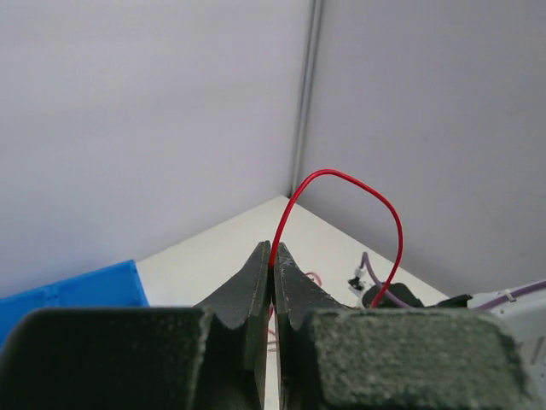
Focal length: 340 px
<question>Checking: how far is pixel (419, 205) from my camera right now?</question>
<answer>approx. 85.0 centimetres</answer>
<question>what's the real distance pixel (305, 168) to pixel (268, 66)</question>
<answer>approx. 36.0 centimetres</answer>
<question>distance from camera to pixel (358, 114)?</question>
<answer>approx. 88.6 centimetres</answer>
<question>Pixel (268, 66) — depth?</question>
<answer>approx. 84.1 centimetres</answer>
